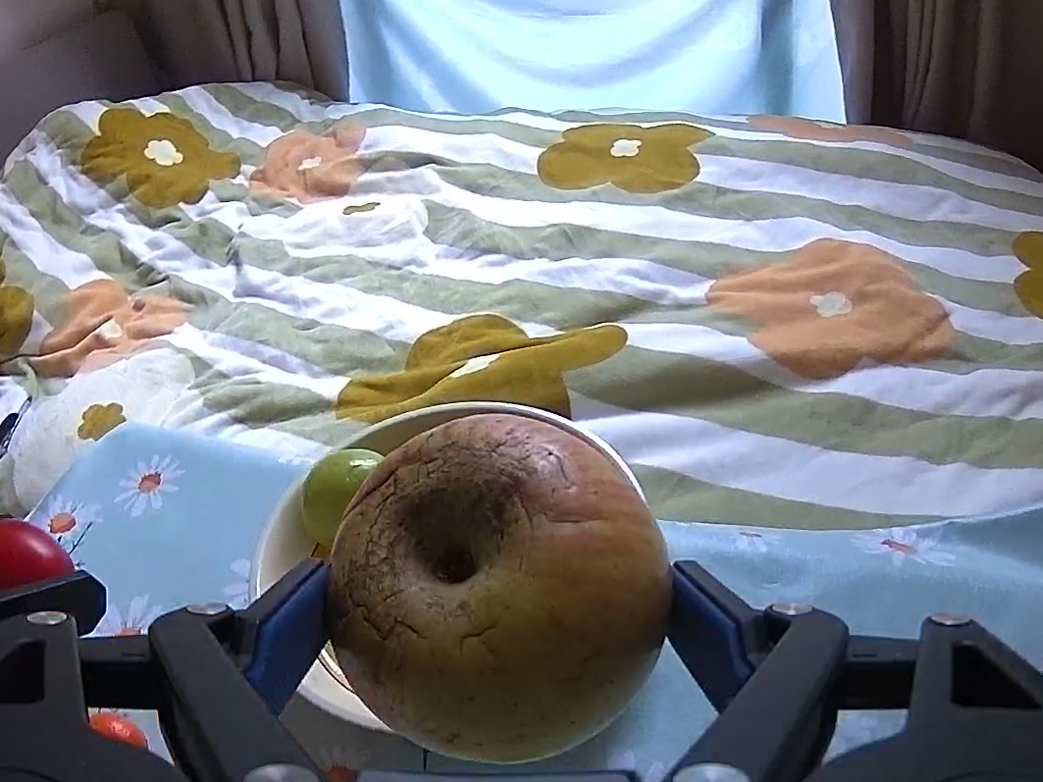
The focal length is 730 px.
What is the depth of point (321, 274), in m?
0.99
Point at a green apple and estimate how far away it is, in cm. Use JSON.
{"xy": [318, 509], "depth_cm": 36.0}
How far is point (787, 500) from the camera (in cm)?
58.0
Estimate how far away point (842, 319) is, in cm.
72.8
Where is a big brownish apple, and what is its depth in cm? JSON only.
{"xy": [497, 558], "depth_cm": 11.3}
